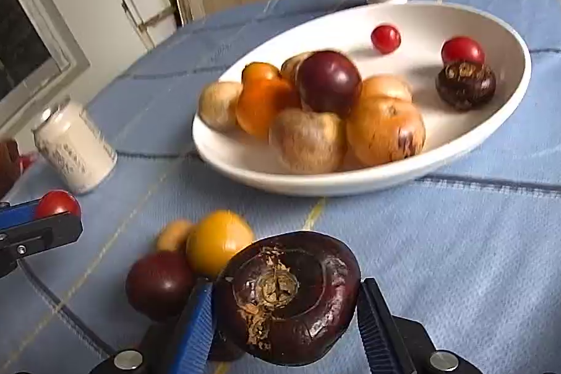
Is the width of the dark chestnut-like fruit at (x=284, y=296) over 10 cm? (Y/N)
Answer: N
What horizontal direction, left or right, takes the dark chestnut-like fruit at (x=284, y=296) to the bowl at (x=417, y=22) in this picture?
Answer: right
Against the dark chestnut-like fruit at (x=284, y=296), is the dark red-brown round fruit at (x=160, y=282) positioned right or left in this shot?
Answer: left
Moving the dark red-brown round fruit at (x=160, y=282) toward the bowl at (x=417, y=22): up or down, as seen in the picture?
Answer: up
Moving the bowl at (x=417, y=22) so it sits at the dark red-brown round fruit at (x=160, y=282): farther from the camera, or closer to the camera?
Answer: closer
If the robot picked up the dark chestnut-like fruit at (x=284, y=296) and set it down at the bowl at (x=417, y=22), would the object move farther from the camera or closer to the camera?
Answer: farther
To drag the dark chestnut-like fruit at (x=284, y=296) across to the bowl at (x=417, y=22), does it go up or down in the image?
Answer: up
